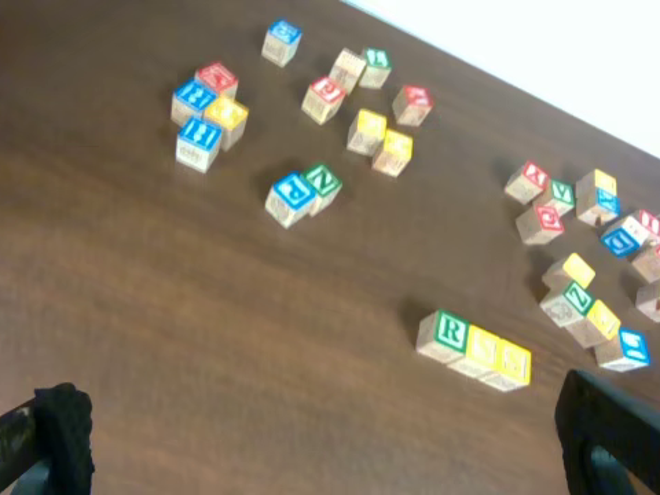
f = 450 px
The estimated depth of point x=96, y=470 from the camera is 27 cm.
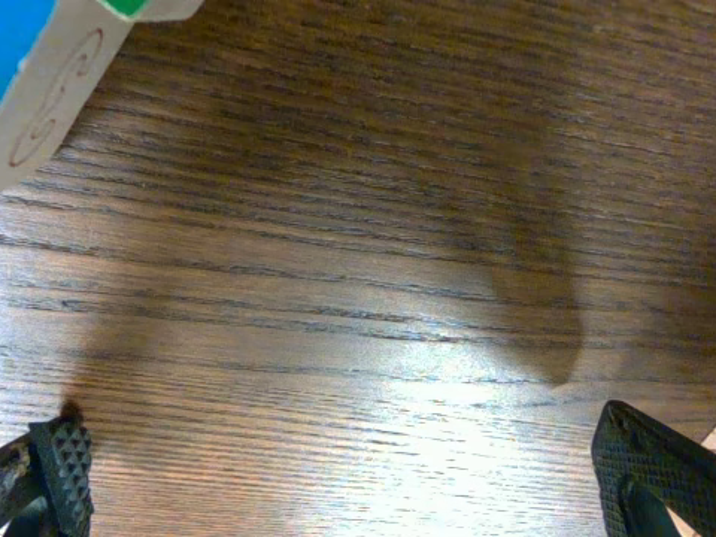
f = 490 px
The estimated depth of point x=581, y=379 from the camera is 11 cm.
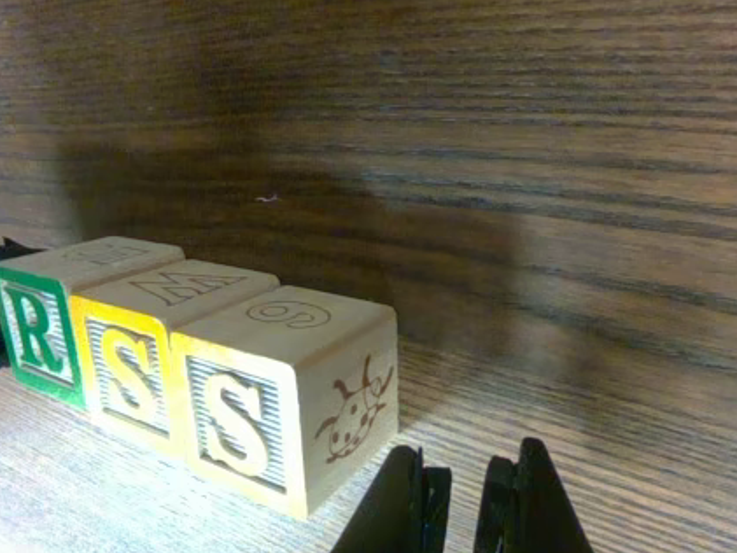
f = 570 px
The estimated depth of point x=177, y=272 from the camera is 13 cm.
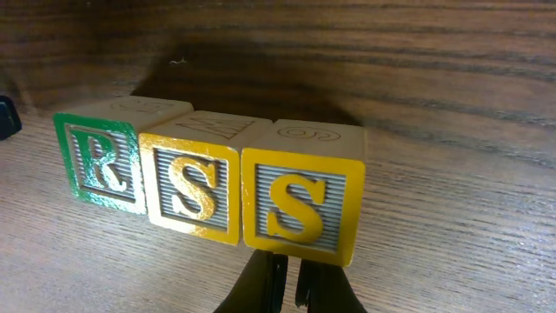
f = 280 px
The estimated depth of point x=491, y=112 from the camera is 8 cm.
